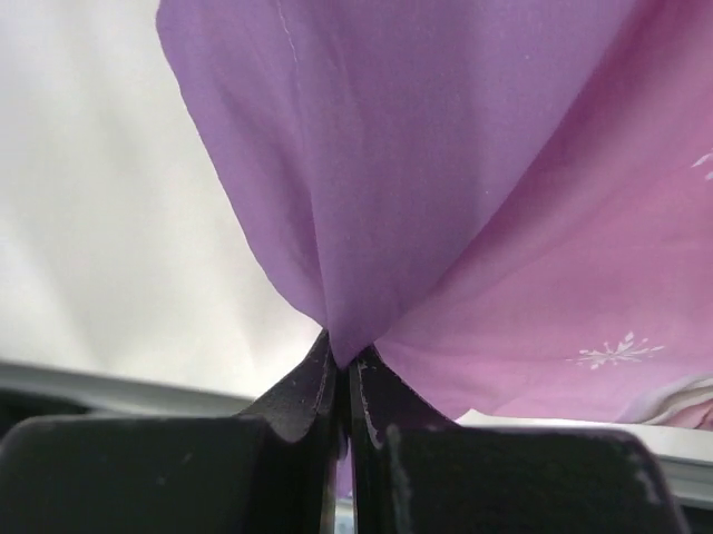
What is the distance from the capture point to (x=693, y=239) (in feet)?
0.555

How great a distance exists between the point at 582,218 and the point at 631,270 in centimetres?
3.5

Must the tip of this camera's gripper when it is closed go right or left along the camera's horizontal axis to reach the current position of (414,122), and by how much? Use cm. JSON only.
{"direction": "right", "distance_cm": 2.5}

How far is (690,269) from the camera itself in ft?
0.571

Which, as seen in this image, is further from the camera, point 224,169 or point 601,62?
point 224,169

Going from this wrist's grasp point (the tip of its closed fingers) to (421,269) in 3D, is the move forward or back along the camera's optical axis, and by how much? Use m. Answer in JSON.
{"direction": "forward", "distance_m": 0.028}

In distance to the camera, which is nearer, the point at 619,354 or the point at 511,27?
the point at 511,27

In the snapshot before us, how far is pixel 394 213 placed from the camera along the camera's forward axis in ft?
0.550

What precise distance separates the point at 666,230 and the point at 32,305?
0.382m

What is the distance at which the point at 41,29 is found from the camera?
0.192m

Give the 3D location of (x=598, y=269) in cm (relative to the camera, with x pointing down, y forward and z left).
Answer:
(0.0, 18.2, -10.2)

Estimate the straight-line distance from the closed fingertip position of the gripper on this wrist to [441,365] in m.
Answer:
0.083

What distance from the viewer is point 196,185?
21.3 cm

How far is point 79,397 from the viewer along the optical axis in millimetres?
360

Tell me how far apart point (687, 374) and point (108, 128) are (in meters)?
0.292

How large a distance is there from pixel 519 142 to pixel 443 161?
0.028 meters

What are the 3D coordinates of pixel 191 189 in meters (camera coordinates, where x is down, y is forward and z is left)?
(-0.040, 0.215, 0.082)

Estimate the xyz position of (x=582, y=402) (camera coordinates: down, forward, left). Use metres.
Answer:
(0.064, 0.210, -0.110)

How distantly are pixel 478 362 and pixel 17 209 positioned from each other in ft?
0.913

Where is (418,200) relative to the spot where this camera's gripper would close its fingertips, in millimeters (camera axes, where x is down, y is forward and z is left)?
(-47, 21, -28)

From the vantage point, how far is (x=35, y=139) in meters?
0.226

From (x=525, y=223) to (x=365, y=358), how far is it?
0.099 m

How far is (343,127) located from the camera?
15.8cm

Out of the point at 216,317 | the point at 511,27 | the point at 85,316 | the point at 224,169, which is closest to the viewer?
the point at 511,27

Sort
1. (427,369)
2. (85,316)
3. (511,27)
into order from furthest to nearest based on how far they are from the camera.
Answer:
(85,316), (427,369), (511,27)

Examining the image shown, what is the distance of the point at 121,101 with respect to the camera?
19.9 cm

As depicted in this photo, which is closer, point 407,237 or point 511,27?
point 511,27
